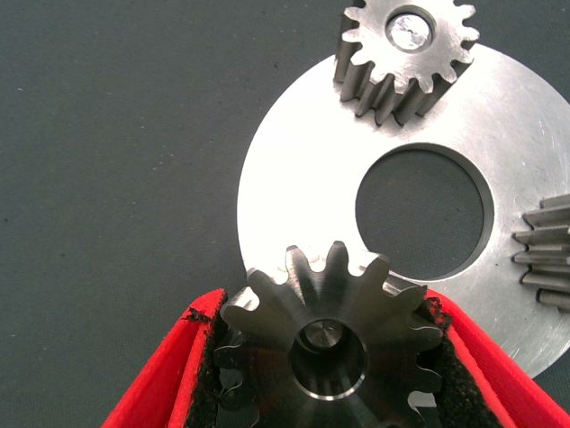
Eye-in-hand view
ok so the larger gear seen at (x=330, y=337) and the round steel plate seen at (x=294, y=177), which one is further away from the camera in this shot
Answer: The round steel plate.
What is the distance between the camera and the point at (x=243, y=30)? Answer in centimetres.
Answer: About 14.4cm.
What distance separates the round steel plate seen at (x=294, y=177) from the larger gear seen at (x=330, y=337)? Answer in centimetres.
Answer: About 6.4cm.
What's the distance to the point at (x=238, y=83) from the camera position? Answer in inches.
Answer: About 5.5in.
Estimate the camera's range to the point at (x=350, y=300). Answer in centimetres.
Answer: About 7.2cm.
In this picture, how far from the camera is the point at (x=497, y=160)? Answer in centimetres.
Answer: About 12.8cm.
